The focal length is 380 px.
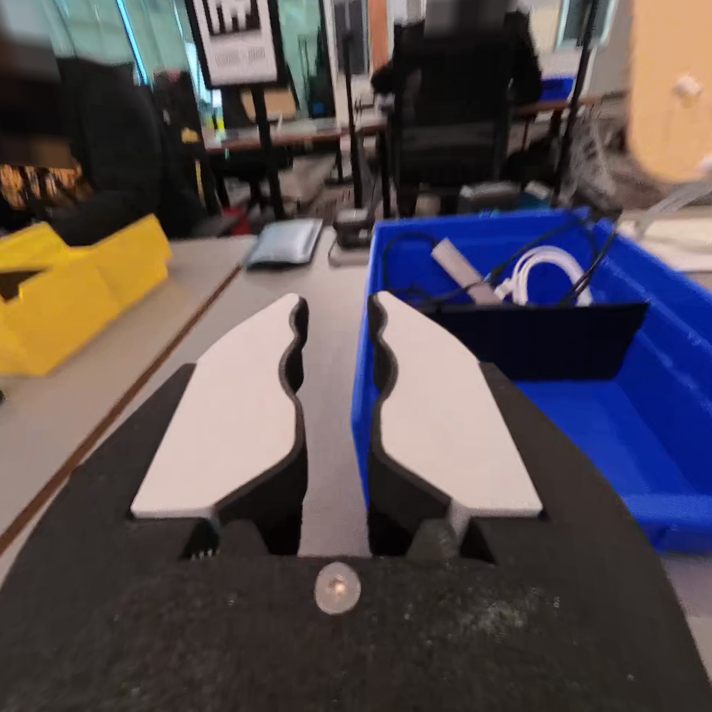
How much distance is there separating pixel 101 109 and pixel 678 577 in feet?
3.573

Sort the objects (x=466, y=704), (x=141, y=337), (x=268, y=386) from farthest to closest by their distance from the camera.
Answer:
(x=141, y=337)
(x=268, y=386)
(x=466, y=704)

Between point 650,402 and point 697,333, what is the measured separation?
0.060m

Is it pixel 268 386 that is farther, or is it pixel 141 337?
pixel 141 337

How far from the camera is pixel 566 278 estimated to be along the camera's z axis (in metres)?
0.395

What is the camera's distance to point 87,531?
60mm

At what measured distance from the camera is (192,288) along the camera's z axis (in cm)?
56.5

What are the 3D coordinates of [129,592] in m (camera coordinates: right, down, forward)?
(-0.029, 0.030, 0.051)

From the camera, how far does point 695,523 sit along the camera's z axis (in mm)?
177

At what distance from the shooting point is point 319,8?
14.868ft

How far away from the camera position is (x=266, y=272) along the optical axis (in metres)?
0.571

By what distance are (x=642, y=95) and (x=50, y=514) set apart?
0.548 m

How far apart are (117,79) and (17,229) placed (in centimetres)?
44.0

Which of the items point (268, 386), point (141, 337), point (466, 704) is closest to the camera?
point (466, 704)

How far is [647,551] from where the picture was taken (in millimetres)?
61

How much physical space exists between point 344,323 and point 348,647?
0.399 meters

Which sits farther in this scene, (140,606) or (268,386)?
(268,386)

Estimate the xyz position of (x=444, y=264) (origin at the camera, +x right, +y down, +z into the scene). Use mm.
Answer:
(92, -99, 391)

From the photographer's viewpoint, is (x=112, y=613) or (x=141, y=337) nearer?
(x=112, y=613)

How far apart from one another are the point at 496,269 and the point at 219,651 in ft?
1.303

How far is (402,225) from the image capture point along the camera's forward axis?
391 millimetres

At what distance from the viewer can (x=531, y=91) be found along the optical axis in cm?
170.1

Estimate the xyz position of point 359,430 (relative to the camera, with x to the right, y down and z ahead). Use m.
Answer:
(0.002, 0.033, 0.181)
